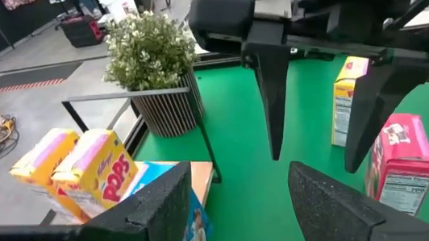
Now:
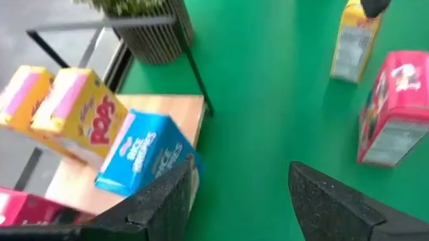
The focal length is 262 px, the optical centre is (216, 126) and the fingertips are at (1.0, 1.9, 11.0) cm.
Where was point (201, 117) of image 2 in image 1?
[209, 181]
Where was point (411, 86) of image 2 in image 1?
[403, 141]
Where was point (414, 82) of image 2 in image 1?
[404, 138]
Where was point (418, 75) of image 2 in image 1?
[407, 131]
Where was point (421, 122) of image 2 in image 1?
[419, 175]
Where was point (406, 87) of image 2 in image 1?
[398, 141]
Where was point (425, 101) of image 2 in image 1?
[418, 153]
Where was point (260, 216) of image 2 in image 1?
out of view
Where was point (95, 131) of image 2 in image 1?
[108, 187]
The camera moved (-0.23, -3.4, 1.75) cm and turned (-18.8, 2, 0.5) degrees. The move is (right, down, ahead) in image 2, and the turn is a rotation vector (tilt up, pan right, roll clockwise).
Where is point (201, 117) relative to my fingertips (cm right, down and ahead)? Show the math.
Match in image 1: (209, 181)
Lens distortion: small
With the camera's turn undone = (209, 181) rotated by (18.8, -2, -0.5) degrees = (200, 94)
Disparity in y = 94 - 117 = -23 px
Pixels from centre = 94 - 126 = -32 px
Depth = (focal length * move down - pixels from centre * move ahead) / disparity = (262 * (-3.4) - (-32) * 1.75) / (-23) = (-890.8 - (-56)) / (-23) = -834.8 / (-23) = 36.3 cm
Right of the camera = (x - centre x) * depth / focal length = (201 - 216) * 36.3 / 262 = -2.1 cm
Down from the camera = (y - centre y) * depth / focal length = (117 - 126) * 36.3 / 262 = -1.2 cm
From the fingertips = (right, down, depth) - fingertips = (-2.1, -1.2, 36.3) - (1.0, 1.9, 11.0) = (-3.1, -3.1, 25.3) cm
Would the fingertips close on that exact spot? no
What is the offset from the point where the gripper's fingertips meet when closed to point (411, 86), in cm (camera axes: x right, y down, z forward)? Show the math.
Match in image 1: (403, 141)
Lens distortion: small
With the camera's turn undone = (403, 141) rotated by (18.8, -2, -0.5) degrees = (396, 52)
Disparity in y = 52 - 86 = -34 px
Pixels from centre = 52 - 126 = -74 px
Depth = (focal length * move down - pixels from centre * move ahead) / disparity = (262 * (-3.4) - (-74) * 1.75) / (-34) = (-890.8 - (-129.5)) / (-34) = -761.3 / (-34) = 22.4 cm
Right of the camera ~ 16.9 cm
Down from the camera ~ -3.5 cm
From the fingertips = (right, down, depth) - fingertips = (16.9, -3.5, 22.4) - (1.0, 1.9, 11.0) = (15.9, -5.4, 11.4) cm
Would the fingertips close on that exact spot? no
